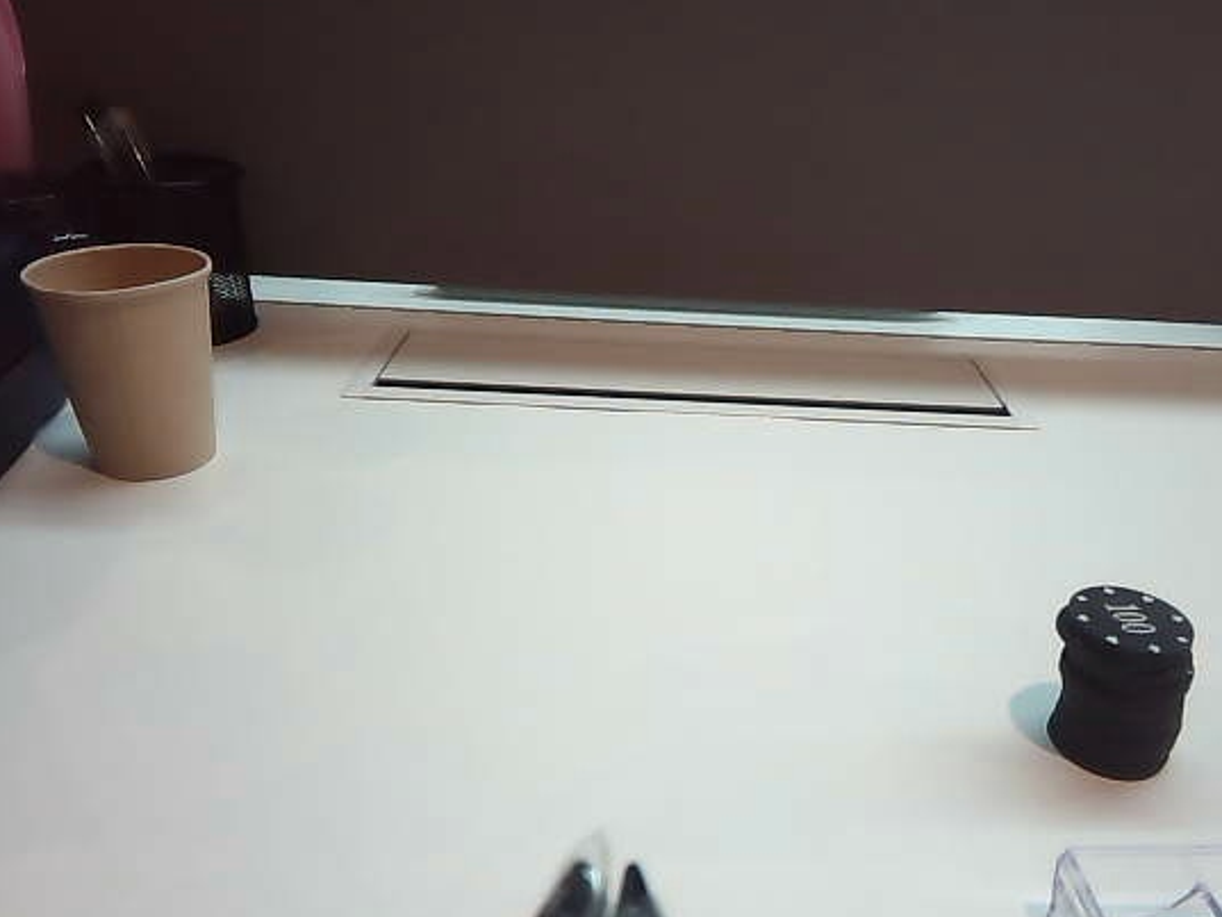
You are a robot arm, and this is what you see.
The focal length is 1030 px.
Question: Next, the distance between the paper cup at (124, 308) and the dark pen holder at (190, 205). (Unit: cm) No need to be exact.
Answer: 19

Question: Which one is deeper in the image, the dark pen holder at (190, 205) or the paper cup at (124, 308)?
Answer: dark pen holder

